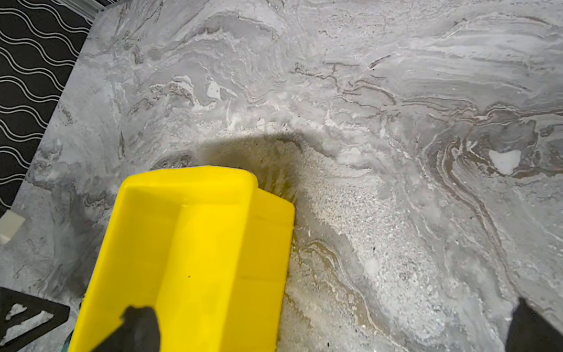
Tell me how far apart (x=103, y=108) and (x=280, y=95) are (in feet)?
1.280

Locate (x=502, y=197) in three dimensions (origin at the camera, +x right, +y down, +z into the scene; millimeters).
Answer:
(157, 15, 230)

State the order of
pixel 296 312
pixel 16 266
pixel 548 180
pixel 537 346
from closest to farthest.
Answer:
pixel 537 346
pixel 548 180
pixel 296 312
pixel 16 266

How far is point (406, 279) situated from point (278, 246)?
0.109 metres

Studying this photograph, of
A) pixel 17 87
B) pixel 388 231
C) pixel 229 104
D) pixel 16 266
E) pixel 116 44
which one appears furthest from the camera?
pixel 17 87

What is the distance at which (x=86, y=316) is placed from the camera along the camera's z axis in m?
0.361

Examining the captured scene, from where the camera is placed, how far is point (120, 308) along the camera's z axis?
385 millimetres

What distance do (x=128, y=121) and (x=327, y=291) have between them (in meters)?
0.426

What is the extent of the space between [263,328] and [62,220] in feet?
1.450

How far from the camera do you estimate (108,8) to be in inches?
31.30

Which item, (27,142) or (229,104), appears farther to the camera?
(27,142)

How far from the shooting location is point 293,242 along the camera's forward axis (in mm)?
333

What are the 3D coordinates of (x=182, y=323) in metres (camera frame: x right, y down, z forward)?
(-0.092, 0.131, 0.384)

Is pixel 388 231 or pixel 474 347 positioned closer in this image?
pixel 474 347

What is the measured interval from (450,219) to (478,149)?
2.14 inches

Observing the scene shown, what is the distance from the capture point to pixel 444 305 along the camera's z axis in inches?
9.45

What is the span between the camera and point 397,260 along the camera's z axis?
0.268m

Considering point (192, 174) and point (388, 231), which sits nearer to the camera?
point (388, 231)

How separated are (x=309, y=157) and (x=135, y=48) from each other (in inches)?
17.99

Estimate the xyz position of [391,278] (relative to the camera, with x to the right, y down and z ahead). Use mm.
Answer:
(85, 72, 267)

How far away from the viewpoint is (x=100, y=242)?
0.525 meters

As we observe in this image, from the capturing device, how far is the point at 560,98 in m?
0.218

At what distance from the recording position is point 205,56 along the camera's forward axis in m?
0.510
